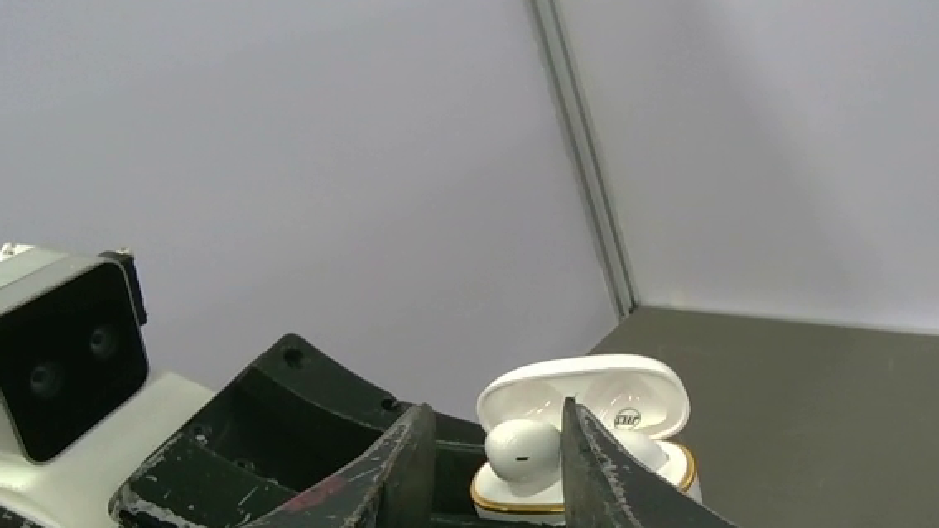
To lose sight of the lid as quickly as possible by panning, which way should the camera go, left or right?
Left.
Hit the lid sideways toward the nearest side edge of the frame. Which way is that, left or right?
Right.
